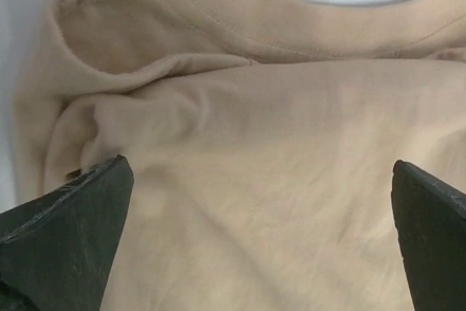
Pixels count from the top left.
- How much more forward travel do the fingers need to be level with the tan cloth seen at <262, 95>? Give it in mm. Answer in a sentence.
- Looking down the gripper's axis, the fingertips are behind the tan cloth seen at <262, 95> by 35 mm.
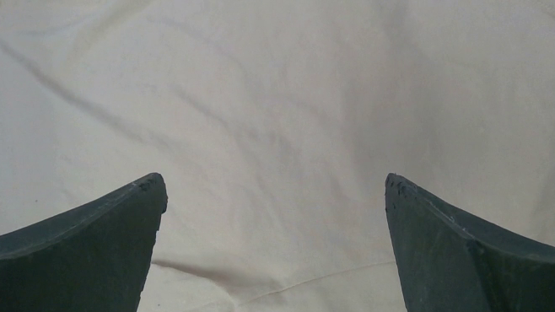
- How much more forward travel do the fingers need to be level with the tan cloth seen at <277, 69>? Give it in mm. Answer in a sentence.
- Looking down the gripper's axis, the fingertips are behind the tan cloth seen at <277, 69> by 145 mm.
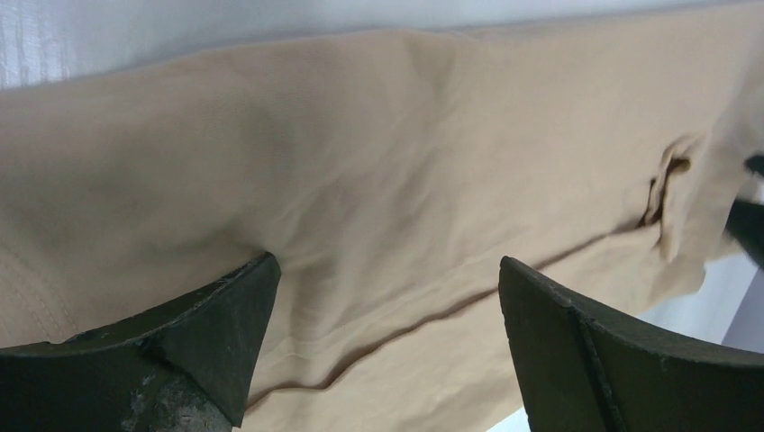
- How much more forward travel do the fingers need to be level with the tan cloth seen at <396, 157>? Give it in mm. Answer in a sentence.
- Looking down the gripper's axis, the fingertips are behind the tan cloth seen at <396, 157> by 44 mm.
